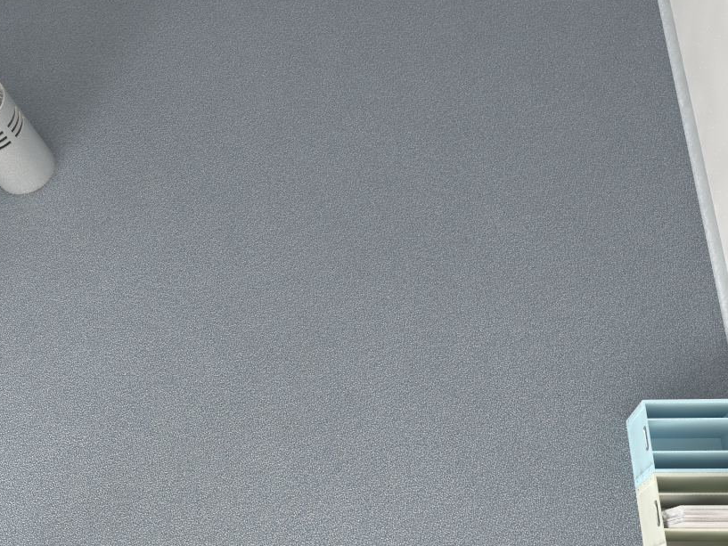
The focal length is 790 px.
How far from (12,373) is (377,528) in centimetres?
121

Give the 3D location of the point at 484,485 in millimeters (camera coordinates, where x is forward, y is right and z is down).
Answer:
(2150, 327, 579)

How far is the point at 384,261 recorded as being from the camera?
8.13ft

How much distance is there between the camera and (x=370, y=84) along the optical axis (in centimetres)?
280

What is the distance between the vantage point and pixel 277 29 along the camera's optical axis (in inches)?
116

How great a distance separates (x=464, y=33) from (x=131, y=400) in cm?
172

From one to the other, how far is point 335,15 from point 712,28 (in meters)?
1.30

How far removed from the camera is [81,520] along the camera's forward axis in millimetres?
2191

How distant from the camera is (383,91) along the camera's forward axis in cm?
278

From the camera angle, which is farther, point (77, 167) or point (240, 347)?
point (77, 167)

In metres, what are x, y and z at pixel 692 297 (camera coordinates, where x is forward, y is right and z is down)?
(2.35, 0.97, 0.07)

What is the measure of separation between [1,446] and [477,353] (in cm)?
142

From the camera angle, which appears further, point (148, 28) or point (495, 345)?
point (148, 28)

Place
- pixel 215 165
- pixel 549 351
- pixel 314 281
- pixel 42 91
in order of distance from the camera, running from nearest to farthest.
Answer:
pixel 549 351, pixel 314 281, pixel 215 165, pixel 42 91

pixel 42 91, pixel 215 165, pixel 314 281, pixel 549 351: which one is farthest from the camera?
pixel 42 91

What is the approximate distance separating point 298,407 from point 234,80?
1256mm

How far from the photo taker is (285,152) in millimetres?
2694

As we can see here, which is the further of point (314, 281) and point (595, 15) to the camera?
point (595, 15)

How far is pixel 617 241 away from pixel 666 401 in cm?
60

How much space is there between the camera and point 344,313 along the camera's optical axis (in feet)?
7.91

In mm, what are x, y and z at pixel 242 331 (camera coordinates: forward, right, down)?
(2410, -370, 180)

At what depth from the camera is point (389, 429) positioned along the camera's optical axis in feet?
7.34

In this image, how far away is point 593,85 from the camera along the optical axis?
2.72 metres
